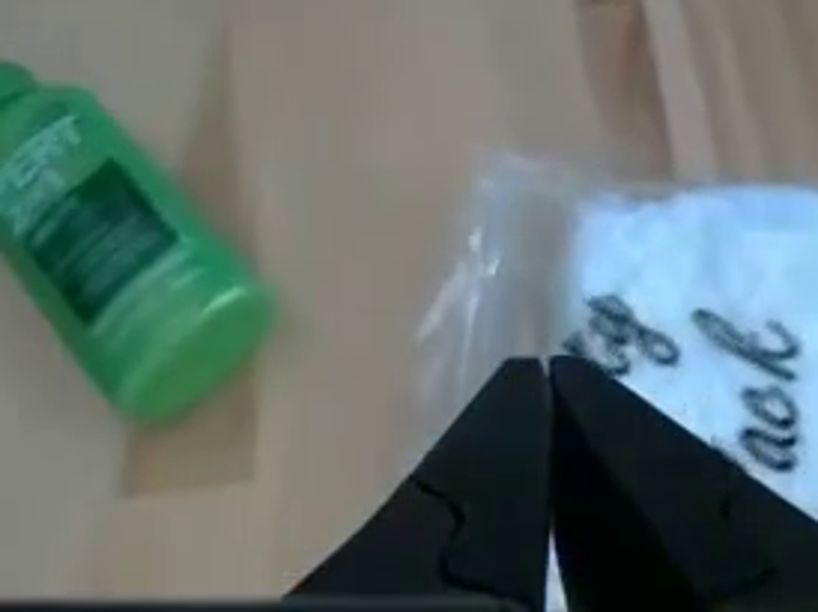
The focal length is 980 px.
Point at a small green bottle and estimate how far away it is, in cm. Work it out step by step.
Pixel: (105, 246)
Opposite edges: (25, 283), (163, 169)
Span in the image = sqrt((163 - 25)^2 + (283 - 169)^2) = 179 px
Real span ≈ 3.7 cm
Depth = focal length * real span / span in the image = 980 * 3.7 / 179 = 20.3 cm
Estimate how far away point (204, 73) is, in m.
0.243
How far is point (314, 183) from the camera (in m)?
0.222
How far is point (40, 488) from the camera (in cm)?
20.7
